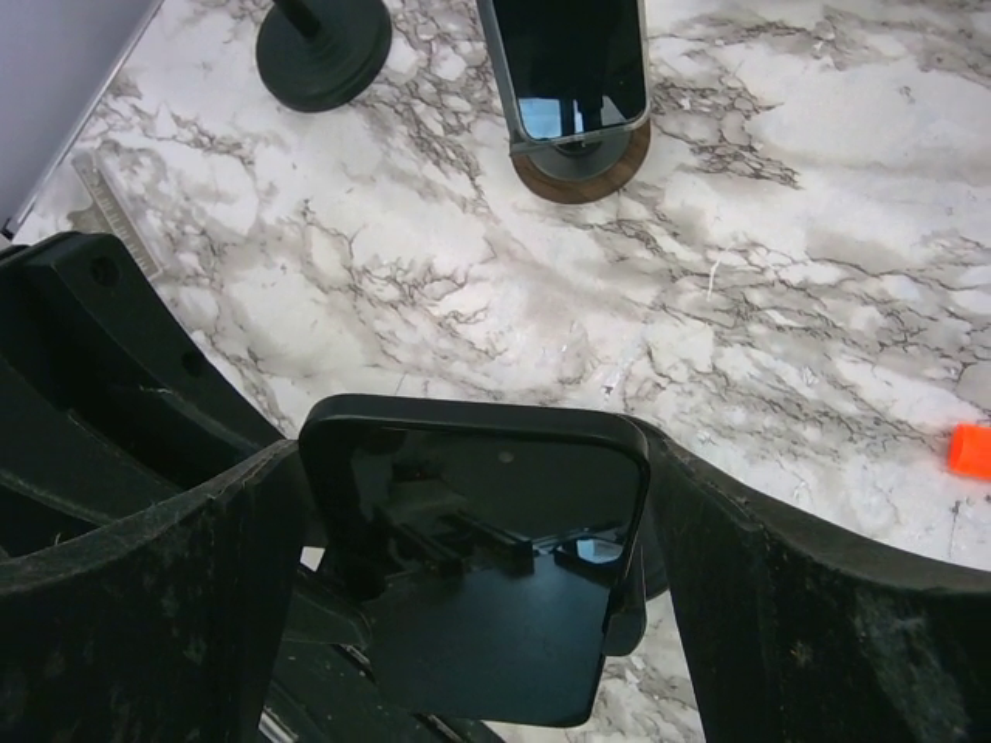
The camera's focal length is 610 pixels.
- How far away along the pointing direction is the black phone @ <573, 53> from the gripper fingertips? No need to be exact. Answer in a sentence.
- Measured along the approach axis, the fingertips are short of the black phone @ <573, 53> by 25 cm.
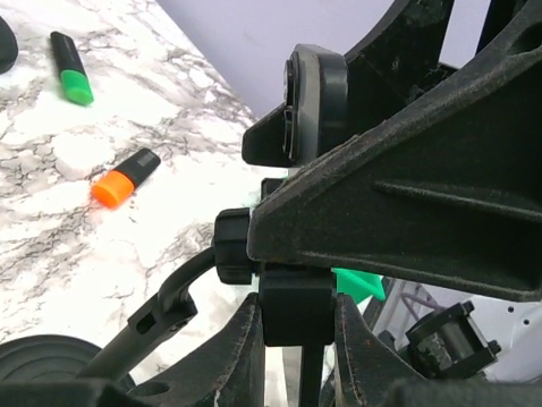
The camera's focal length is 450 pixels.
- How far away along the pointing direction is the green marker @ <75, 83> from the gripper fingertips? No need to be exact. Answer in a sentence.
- Measured along the approach axis, the fingertips are short of the green marker @ <75, 83> by 34 cm.
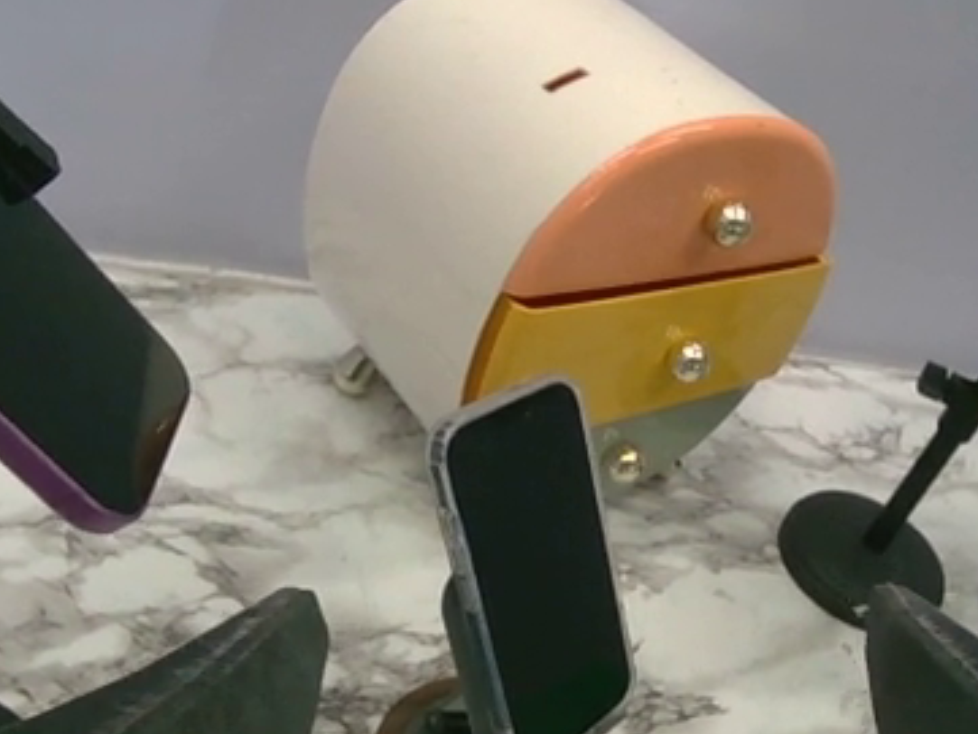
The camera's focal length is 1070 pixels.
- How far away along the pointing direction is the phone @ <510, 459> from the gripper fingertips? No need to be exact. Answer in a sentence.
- Measured along the approach axis, the fingertips are short of the phone @ <510, 459> by 18 cm.
